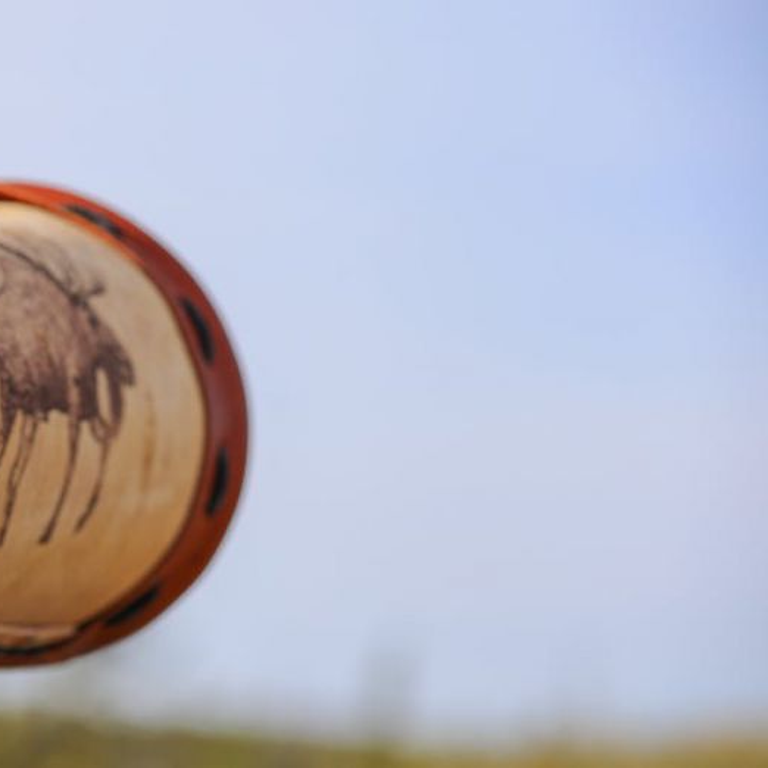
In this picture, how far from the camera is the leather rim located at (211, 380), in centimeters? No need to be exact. 78
